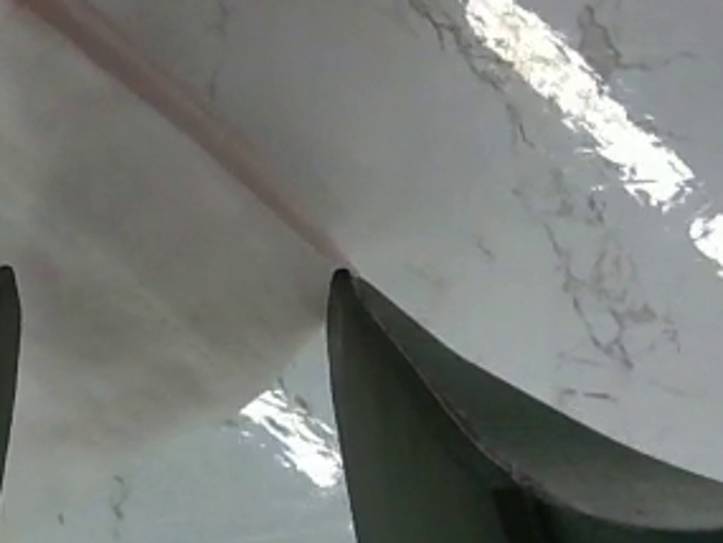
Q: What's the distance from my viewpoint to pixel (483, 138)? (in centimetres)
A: 16.1 cm from the camera.
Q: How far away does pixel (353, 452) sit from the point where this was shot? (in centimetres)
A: It's about 13.2 cm away.
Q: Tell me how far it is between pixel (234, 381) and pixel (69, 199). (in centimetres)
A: roughly 4.3 cm
